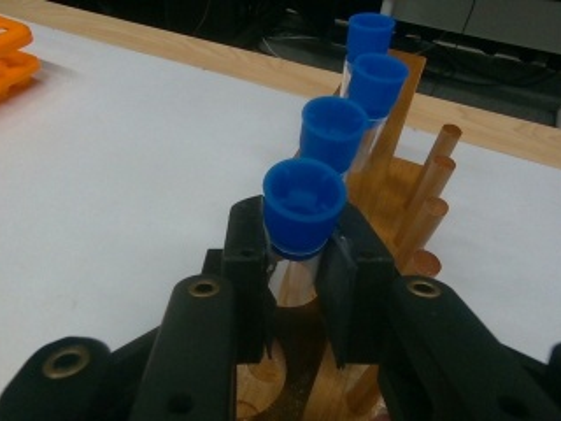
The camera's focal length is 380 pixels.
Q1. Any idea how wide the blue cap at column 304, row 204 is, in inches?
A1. Around 0.6 in, I'd say.

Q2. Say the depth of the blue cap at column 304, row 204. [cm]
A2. About 7.9 cm.

